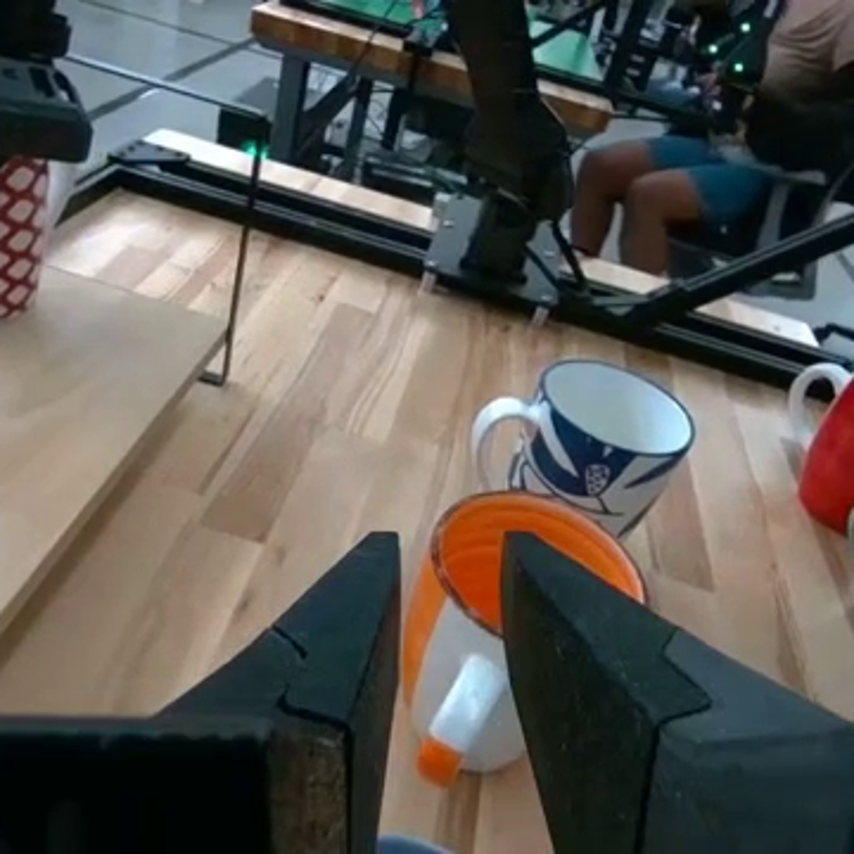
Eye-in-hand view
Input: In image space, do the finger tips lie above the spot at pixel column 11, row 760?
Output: Yes.
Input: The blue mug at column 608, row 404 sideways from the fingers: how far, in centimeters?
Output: 11.0 cm to the right to line up with the blue mug at column 608, row 404.
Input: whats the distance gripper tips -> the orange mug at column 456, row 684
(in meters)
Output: I estimate 0.175 m.
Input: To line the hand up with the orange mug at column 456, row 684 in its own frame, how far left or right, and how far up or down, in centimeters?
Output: To line the gripper up with the orange mug at column 456, row 684 in its own frame, it should move 1.3 cm to the right and 11.9 cm down.
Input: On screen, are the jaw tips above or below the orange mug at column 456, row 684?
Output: In the image, the jaw tips are above the orange mug at column 456, row 684.
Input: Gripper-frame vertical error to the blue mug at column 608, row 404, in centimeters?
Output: The up/down move of the end effector in its own frame that lines it up with the blue mug at column 608, row 404 is 7.5 cm down.
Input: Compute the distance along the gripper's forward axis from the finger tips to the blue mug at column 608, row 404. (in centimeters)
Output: Roughly 31.1 cm ahead of the tips.
